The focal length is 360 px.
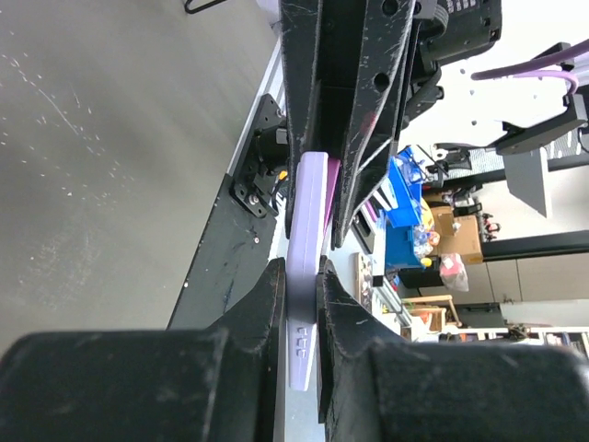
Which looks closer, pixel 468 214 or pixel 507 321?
pixel 507 321

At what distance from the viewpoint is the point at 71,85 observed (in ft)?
0.945

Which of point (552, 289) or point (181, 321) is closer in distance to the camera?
point (181, 321)

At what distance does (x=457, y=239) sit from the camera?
12.962 ft

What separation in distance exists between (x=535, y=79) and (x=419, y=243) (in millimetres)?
2598

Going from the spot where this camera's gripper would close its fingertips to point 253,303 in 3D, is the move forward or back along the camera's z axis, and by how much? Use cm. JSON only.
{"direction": "back", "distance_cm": 5.2}

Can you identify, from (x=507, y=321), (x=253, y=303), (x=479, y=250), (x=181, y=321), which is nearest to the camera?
(x=253, y=303)

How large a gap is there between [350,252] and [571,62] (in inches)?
18.81

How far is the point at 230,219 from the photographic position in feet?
1.431

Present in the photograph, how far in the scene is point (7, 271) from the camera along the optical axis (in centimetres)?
23.2

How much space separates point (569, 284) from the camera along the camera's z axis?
3.887 meters

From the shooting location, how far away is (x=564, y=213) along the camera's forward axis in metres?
4.201

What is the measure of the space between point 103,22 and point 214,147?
6.40 inches

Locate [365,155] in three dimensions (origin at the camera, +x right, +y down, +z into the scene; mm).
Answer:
(36, -36, 194)

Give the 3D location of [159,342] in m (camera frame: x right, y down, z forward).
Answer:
(-0.013, 0.011, 0.034)

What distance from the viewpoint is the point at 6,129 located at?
0.244 m

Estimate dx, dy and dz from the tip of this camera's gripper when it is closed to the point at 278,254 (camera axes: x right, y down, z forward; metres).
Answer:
(-0.031, 0.028, 0.363)

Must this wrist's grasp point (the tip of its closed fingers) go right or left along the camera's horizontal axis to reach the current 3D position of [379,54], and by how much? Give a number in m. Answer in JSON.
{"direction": "right", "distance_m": 0.036}

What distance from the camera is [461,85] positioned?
1.157 ft

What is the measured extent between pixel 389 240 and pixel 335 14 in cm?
282.5

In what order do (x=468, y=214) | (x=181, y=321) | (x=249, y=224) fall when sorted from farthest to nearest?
(x=468, y=214), (x=249, y=224), (x=181, y=321)

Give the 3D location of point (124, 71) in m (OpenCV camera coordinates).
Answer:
(-0.164, -0.141, 0.335)

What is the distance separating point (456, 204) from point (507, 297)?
1347 millimetres

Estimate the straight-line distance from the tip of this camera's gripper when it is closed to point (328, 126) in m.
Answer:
0.080

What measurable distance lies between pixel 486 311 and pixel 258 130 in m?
4.579

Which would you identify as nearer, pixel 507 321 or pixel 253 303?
pixel 253 303

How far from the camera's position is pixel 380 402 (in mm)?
39
